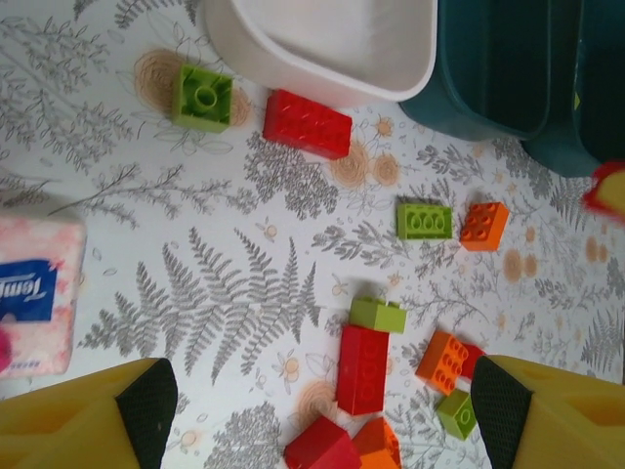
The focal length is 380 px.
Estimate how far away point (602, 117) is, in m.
0.509
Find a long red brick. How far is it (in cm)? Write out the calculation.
Pixel: (307, 122)
Opposite edges: (265, 112), (349, 138)
Size in pixels = sqrt((349 - 265)^2 + (138 - 112)^2) = 88 px
True size: about 6.6 cm
Distance = focal length * true size / size in pixels = 380 * 6.6 / 88 = 28.5 cm
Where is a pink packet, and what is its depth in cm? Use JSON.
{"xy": [35, 293], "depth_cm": 17.4}
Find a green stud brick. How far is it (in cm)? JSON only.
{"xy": [201, 97], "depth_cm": 23.3}
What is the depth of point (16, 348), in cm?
17.0
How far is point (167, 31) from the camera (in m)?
0.237
